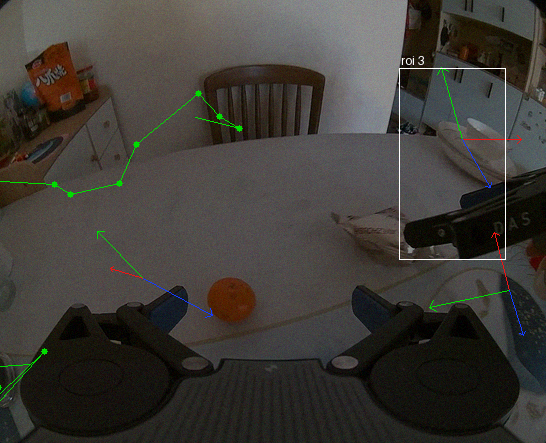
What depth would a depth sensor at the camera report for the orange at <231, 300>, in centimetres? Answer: 18
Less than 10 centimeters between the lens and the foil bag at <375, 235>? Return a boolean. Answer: False
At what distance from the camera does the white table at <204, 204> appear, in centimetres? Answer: 30
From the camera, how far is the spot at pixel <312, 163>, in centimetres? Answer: 36
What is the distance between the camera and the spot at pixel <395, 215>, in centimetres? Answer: 25
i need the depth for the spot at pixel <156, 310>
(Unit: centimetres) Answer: 10
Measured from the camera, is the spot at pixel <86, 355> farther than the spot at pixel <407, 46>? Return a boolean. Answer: False
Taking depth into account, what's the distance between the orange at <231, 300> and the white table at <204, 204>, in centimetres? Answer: 15
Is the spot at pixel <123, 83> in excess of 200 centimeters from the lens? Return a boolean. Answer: False
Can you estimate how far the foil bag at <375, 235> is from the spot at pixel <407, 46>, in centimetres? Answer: 299
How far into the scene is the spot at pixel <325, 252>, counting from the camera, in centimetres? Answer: 25
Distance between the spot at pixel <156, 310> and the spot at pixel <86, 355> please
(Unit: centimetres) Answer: 5
